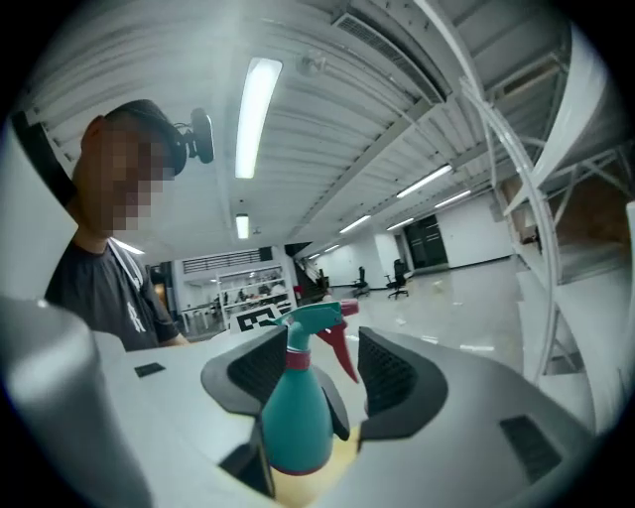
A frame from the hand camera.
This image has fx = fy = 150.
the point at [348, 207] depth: 13 feet
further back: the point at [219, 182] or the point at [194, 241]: The point at [194, 241]
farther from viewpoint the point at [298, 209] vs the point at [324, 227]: The point at [324, 227]
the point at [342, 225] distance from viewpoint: 16 feet
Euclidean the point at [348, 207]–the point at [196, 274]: 16 feet
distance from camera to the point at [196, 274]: 12 feet
